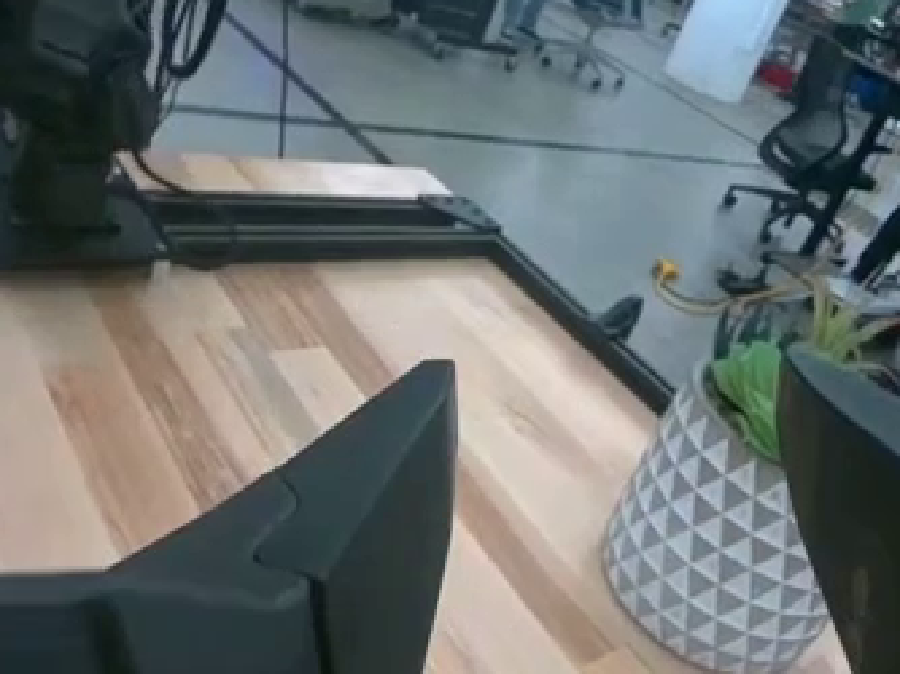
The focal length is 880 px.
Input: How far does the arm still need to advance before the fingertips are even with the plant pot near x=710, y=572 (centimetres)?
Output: 25.8 centimetres
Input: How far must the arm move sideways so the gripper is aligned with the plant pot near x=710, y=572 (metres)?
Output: 0.076 metres right
